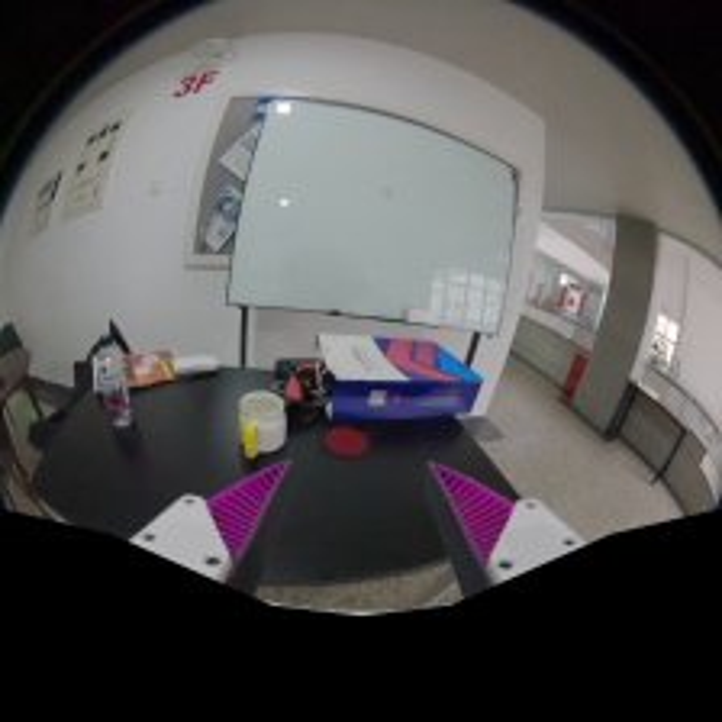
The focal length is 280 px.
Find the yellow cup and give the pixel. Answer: (259,420)
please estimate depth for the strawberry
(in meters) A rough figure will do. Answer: I don't see the strawberry anywhere in the frame.
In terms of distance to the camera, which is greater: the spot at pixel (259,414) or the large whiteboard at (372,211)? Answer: The large whiteboard at (372,211)
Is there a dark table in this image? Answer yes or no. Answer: Yes
